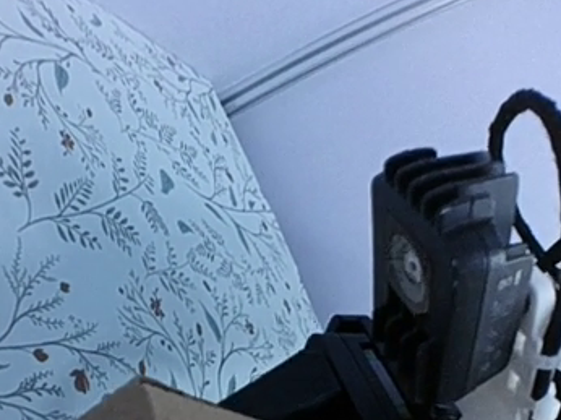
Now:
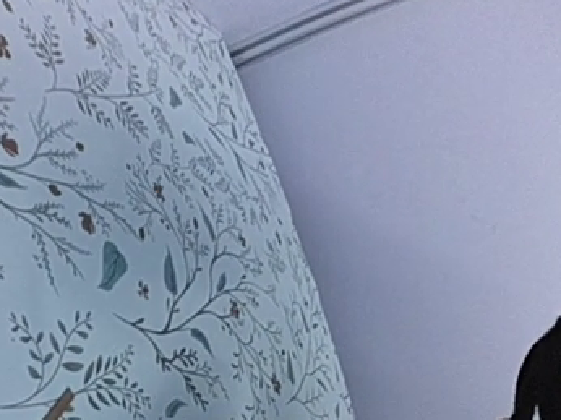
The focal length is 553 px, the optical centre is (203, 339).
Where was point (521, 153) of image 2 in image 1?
[531, 186]
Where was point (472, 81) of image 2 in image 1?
[476, 113]
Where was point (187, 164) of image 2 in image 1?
[185, 260]
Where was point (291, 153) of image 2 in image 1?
[293, 203]
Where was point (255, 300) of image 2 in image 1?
hidden
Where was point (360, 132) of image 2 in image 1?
[364, 176]
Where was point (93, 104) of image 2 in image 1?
[75, 226]
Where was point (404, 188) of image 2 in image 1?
hidden
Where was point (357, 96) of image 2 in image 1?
[357, 137]
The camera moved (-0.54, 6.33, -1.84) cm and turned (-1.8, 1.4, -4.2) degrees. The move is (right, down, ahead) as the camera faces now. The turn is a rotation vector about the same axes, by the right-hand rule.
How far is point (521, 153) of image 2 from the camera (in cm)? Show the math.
Match in image 1: (531, 186)
Lens distortion: too large to triangulate
Estimated depth ≈ 60.8 cm
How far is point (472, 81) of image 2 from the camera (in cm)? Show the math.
Match in image 1: (476, 113)
Lens distortion: too large to triangulate
Estimated depth ≈ 62.3 cm
